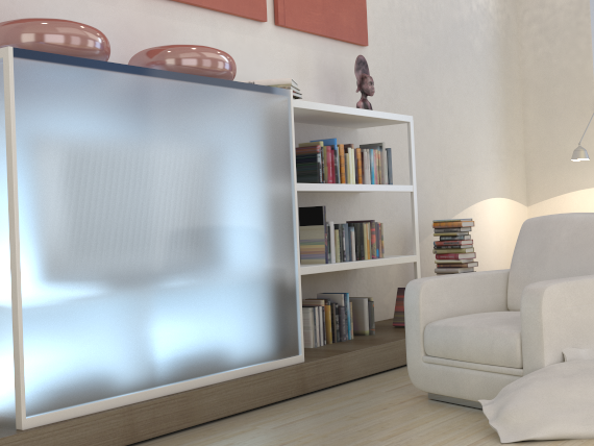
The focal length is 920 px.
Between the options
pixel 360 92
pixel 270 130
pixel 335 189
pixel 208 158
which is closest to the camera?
pixel 208 158

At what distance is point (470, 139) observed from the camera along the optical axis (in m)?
7.75

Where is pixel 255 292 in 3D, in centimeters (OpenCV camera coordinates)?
(-19, 33, 446)

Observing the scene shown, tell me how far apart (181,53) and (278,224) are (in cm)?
96

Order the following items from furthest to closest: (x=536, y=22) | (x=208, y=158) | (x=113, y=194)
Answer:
(x=536, y=22), (x=208, y=158), (x=113, y=194)

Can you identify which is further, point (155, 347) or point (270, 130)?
point (270, 130)

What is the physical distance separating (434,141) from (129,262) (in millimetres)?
3925

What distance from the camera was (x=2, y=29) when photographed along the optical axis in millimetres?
3731

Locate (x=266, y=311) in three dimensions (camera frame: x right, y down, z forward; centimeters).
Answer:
(-15, 43, 451)

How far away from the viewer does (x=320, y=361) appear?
4.79m

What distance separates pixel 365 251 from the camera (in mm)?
5724

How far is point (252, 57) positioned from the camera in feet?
18.2

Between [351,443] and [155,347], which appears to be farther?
[155,347]

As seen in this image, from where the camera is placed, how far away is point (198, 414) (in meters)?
4.08

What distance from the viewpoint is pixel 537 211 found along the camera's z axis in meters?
8.55

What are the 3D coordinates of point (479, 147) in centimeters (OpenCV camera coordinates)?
(158, -65, 788)

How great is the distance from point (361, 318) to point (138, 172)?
2.25m

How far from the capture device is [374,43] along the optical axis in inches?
261

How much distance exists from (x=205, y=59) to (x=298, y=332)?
1435 millimetres

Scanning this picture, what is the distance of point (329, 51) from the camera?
6.18 meters

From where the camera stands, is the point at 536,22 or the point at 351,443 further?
the point at 536,22

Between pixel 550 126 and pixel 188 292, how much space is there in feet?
17.5

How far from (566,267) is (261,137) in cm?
160
